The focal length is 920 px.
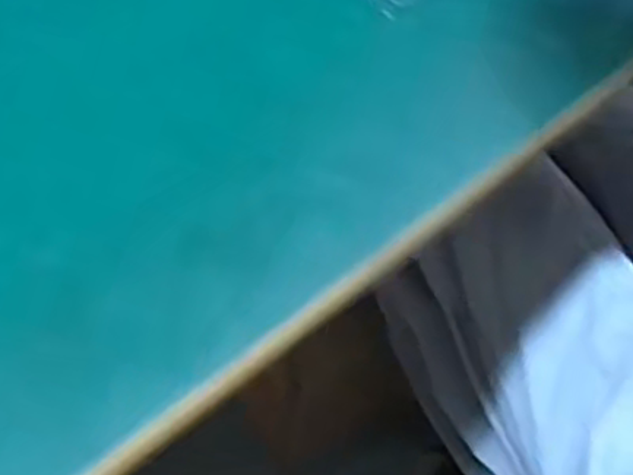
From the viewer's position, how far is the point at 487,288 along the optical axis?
65.5cm

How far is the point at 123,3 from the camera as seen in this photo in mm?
459

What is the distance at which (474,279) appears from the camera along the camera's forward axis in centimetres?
66.0

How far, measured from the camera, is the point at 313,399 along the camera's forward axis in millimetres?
862

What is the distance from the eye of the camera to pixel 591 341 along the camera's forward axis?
604 mm

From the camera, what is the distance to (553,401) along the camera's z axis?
1.972 ft

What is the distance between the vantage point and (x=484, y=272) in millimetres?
655

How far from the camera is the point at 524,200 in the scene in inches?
25.36
